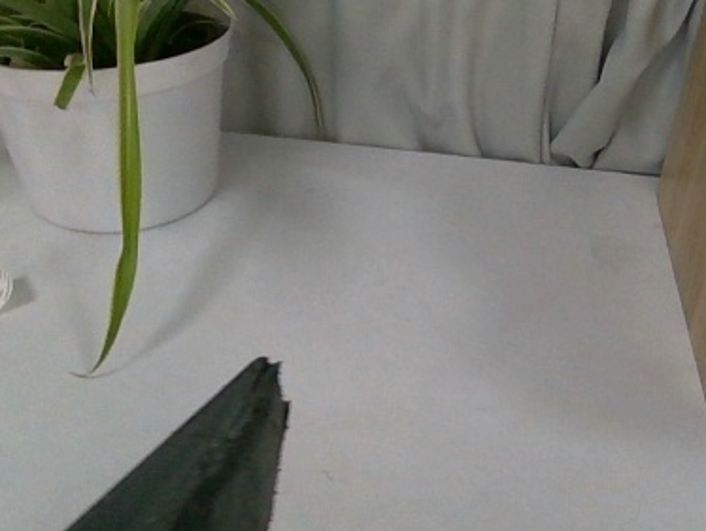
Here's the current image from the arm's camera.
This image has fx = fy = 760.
[INFO] nearer item, the surface at (291,244) vs the plant located at (129,140): the plant located at (129,140)
[INFO] more remote of the surface at (601,74) and the surface at (678,320): the surface at (601,74)
[INFO] the surface at (655,19) or the surface at (252,10) in front: the surface at (655,19)
[INFO] distance between the plant located at (129,140) and the surface at (606,373): 304 mm
